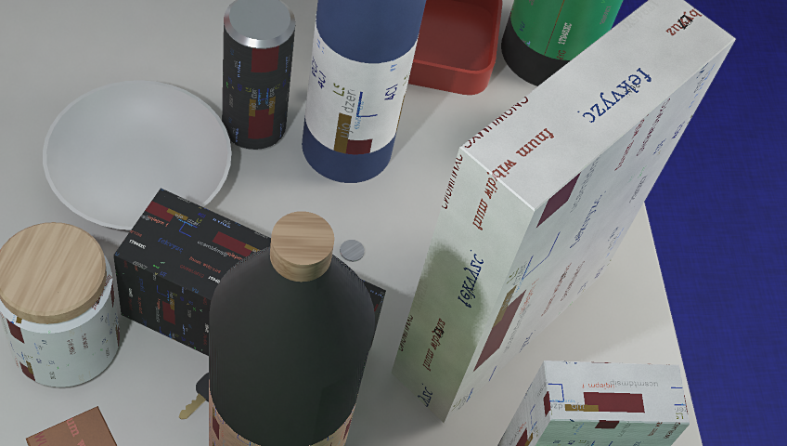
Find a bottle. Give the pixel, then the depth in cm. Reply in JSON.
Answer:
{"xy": [288, 342], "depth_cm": 57.8}

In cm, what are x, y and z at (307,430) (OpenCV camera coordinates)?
(-4.7, 11.4, 64.0)

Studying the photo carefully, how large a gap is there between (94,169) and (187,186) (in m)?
0.074

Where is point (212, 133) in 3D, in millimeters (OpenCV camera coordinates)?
(-146, -72, 935)

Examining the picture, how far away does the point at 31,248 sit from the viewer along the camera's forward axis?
75.8 centimetres

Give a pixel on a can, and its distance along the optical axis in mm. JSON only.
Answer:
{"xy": [256, 72], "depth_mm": 870}

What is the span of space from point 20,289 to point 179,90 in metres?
0.259

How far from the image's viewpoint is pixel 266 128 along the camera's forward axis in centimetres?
93.2

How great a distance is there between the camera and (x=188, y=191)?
91.9 centimetres

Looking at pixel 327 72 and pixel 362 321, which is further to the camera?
pixel 327 72

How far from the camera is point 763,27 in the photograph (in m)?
2.089

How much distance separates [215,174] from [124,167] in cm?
7.5

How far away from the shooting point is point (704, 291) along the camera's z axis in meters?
1.763

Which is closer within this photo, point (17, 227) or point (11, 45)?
point (17, 227)

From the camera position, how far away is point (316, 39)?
2.778 feet

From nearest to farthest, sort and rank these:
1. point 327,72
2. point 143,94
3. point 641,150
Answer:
1. point 641,150
2. point 327,72
3. point 143,94

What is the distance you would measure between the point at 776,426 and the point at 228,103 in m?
1.071

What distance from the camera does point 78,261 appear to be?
2.484 ft

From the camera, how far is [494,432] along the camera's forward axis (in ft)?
2.785
